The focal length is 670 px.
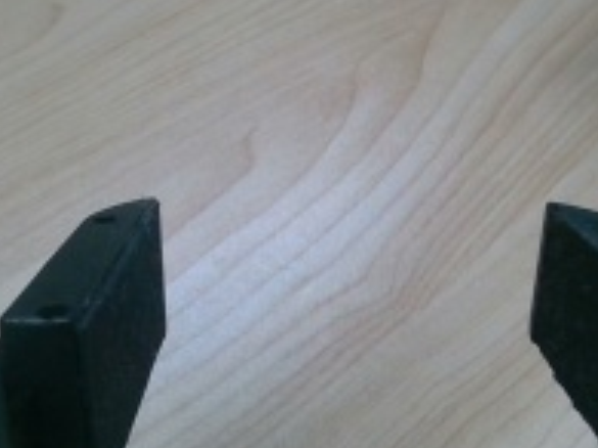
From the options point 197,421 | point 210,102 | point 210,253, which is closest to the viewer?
point 197,421

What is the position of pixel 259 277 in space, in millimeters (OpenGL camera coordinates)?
(-12, -16, -201)

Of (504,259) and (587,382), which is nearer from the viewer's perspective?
(587,382)

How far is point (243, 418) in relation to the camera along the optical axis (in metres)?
0.18

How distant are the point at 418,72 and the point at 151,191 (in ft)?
0.38

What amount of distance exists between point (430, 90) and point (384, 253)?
0.08 metres

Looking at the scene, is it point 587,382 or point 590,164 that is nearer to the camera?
point 587,382

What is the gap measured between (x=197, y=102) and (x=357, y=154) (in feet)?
0.20

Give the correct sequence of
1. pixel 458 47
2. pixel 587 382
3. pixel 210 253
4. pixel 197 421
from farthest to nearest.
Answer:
1. pixel 458 47
2. pixel 210 253
3. pixel 197 421
4. pixel 587 382

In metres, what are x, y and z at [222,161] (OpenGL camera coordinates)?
(-0.026, 0.021, -0.223)

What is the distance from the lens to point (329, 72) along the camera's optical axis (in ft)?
0.83

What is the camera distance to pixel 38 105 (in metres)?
0.23

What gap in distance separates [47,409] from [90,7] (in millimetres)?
220

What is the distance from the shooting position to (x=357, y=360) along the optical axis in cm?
19.1

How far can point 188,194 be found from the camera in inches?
8.42

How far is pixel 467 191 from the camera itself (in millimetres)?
228

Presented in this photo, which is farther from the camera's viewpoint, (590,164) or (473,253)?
(590,164)

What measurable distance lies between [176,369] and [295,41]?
0.456ft

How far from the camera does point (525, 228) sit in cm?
22.3

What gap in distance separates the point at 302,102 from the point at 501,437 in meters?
0.13

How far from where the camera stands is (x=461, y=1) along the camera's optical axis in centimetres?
28.6

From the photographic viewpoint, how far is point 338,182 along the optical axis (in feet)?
0.73

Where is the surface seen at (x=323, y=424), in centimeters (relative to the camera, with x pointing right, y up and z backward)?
(0.6, -5.4, -17.9)
